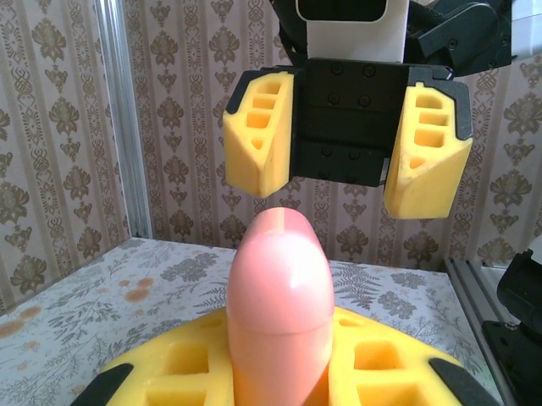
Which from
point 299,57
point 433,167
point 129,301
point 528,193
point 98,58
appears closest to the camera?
point 433,167

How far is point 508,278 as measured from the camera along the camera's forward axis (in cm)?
36.5

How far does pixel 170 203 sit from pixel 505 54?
29.13 inches

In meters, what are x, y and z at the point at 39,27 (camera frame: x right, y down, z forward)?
(-0.419, -0.315, 0.584)

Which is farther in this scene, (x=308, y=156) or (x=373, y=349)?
(x=308, y=156)

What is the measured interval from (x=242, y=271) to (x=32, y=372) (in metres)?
0.498

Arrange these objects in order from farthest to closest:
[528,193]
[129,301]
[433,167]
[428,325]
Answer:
[528,193], [129,301], [428,325], [433,167]

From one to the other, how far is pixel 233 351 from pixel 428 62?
237 mm

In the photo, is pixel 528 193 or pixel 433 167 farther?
pixel 528 193

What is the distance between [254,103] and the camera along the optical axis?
0.149m

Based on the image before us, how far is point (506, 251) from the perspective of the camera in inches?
25.33

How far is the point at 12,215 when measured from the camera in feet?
1.842

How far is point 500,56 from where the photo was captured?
237 mm

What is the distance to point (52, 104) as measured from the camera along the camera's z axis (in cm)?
61.8

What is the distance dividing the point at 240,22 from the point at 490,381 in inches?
27.95

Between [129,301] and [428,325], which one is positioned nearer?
[428,325]

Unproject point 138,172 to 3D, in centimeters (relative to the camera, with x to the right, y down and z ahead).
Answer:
(-33.5, -7.8, 81.4)

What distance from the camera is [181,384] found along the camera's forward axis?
0.057 m

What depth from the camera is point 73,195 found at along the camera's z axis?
0.678m

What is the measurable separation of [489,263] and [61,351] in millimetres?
758

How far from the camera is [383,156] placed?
0.184 m

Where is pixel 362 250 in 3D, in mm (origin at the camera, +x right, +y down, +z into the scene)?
(195, 104, 724)

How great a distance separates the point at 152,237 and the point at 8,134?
0.406 metres
